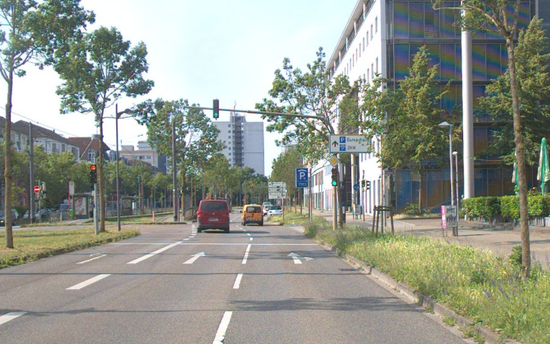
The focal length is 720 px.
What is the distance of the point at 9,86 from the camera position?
23775 mm

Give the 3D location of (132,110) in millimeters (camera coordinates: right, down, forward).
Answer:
(-7045, -2871, 36636)

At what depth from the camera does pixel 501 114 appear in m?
59.7

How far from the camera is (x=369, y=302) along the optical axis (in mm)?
11922

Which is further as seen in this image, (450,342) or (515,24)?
(515,24)

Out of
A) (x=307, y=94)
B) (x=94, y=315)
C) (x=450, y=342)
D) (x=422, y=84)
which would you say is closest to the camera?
(x=450, y=342)

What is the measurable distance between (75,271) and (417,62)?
4470 centimetres

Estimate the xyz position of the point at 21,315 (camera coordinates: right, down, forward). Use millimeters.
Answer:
(-3622, 1959, 10612)

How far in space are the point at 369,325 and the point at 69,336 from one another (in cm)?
375

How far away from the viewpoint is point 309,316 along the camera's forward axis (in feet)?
33.6

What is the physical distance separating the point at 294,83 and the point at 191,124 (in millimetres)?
37847

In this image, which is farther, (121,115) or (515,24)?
(121,115)

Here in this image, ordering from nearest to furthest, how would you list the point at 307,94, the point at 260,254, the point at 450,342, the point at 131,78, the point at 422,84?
1. the point at 450,342
2. the point at 260,254
3. the point at 307,94
4. the point at 131,78
5. the point at 422,84

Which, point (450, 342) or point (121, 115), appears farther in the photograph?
point (121, 115)

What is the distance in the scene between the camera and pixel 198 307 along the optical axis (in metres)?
11.3

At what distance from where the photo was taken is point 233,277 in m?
15.9

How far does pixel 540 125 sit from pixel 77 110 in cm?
3721

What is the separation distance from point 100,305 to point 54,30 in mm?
13273

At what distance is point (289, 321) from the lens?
32.7ft

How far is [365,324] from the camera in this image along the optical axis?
30.8 ft

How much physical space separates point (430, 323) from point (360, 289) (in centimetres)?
426

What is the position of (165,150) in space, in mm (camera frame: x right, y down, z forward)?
(-11411, -2138, 77205)

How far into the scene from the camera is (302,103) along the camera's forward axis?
34.5 m
